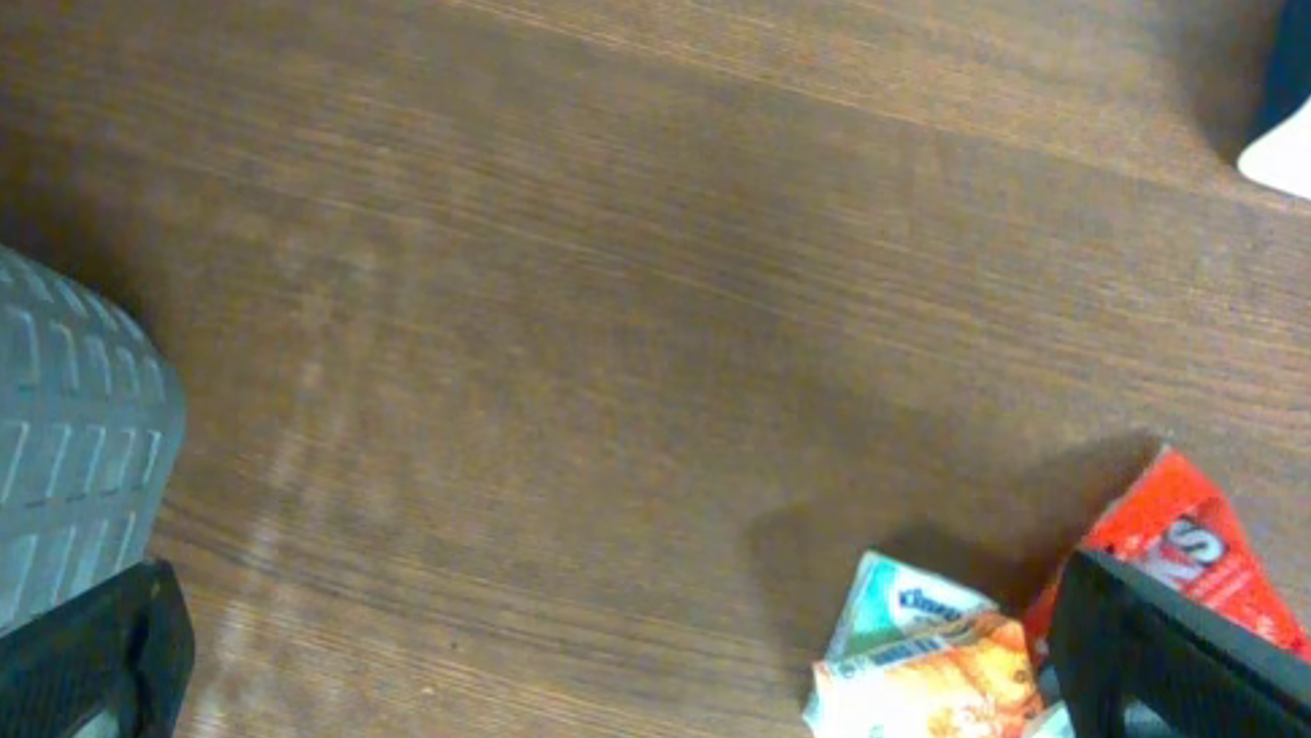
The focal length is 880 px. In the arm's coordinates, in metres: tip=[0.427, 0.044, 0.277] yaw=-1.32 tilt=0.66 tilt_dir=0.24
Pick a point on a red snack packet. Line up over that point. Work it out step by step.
Red snack packet: at (1169, 531)
Spot straight below the gripper: (618, 508)
Error right in the image ≈ 0.227 m
Error up in the image ≈ -0.007 m
Image right, in the arm's axes = (cos(yaw), sin(yaw)) = (cos(-1.32), sin(-1.32)) = (0.248, -0.969)
Image up, in the arm's axes = (-sin(yaw), cos(yaw)) = (0.969, 0.248)
Move = error right × image right + error up × image up = 0.227 × (0.248, -0.969) + (-0.007) × (0.969, 0.248) = (0.050, -0.222) m
Goal = tip + move = (0.427, 0.044) + (0.050, -0.222) = (0.477, -0.178) m
Distance to move = √(0.050² + (-0.222)²) = 0.228 m
Lined up to begin with (within 0.02 m)? 0.228 ≥ 0.02, so no
